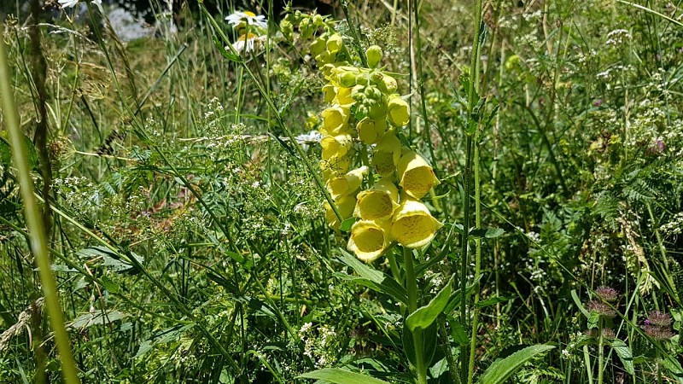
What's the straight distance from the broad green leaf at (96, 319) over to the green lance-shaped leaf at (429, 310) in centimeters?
31.3

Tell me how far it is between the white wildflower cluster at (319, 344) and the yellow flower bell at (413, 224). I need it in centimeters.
15.6

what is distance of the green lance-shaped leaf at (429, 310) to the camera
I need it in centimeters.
65.9

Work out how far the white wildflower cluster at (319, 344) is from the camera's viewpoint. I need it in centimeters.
77.3

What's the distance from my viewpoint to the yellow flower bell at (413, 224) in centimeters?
68.3

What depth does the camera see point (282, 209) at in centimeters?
87.9

